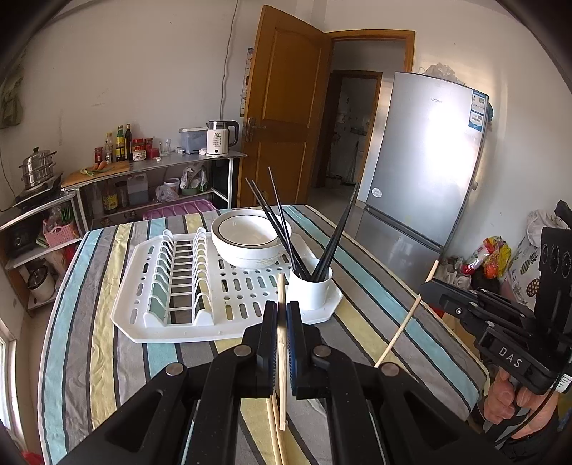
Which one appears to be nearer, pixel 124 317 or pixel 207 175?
pixel 124 317

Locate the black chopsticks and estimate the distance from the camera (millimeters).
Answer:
(282, 229), 346 millimeters

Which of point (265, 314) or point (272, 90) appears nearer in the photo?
point (265, 314)

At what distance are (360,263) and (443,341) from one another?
27.1 cm

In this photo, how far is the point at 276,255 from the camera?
0.39 meters

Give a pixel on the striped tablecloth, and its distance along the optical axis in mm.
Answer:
(104, 322), 258 mm

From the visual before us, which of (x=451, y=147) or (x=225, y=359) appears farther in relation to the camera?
(x=451, y=147)

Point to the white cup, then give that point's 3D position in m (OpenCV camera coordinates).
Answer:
(310, 290), at (0.041, 0.060, 0.328)

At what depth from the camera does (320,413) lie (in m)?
0.21

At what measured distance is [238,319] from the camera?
0.32 metres

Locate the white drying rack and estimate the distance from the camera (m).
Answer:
(179, 322), 0.298 m

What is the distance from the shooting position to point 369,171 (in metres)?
2.75

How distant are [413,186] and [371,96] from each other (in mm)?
2663

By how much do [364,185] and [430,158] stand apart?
226.0 centimetres

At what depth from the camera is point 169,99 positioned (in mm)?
1157

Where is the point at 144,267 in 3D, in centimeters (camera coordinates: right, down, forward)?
(-28.0, 3.3, 38.0)

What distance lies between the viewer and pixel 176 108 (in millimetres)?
1229

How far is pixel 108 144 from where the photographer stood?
3.310 feet

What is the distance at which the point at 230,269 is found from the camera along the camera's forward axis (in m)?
0.42

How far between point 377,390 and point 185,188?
1716 mm

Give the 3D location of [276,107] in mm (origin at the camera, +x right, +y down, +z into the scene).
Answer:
(-55, -1074, 1397)
